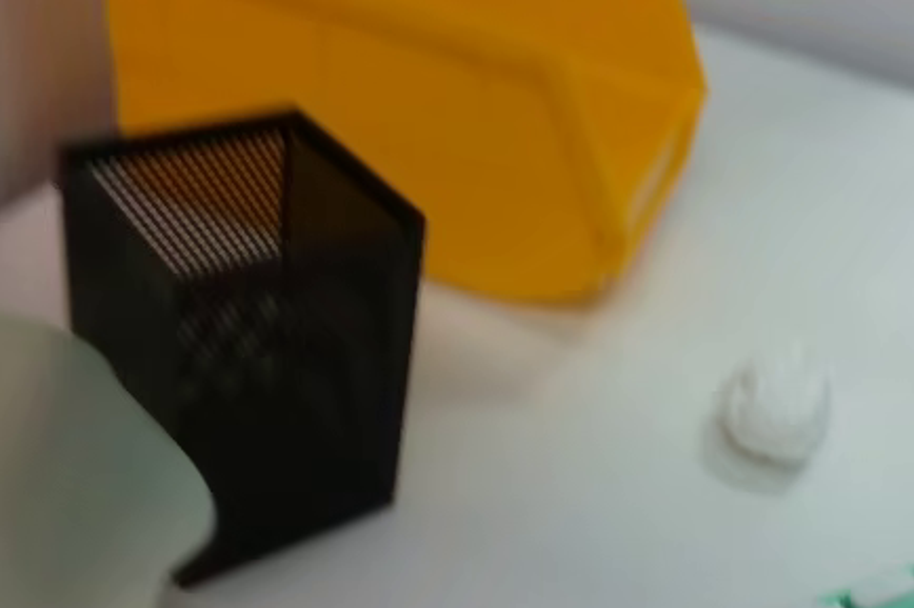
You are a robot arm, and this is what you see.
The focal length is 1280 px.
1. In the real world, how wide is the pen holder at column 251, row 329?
8.2cm
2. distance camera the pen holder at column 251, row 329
32.8cm
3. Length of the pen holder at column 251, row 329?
12.7cm
